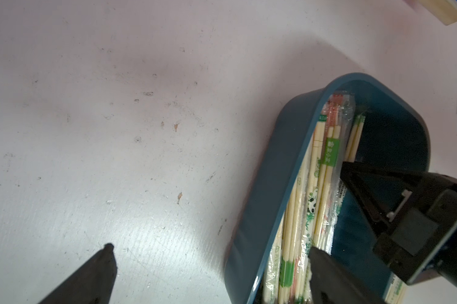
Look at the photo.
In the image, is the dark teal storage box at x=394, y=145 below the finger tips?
No.
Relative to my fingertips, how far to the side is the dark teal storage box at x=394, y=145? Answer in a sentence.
With respect to the gripper tips, the lateral displacement of the dark teal storage box at x=394, y=145 is 21.1 cm right.
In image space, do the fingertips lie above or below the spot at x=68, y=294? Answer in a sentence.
The fingertips appear above the spot at x=68, y=294 in the picture.
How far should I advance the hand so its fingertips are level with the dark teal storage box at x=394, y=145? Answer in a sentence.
The approach-axis offset between the TCP and the dark teal storage box at x=394, y=145 is 14.5 cm.
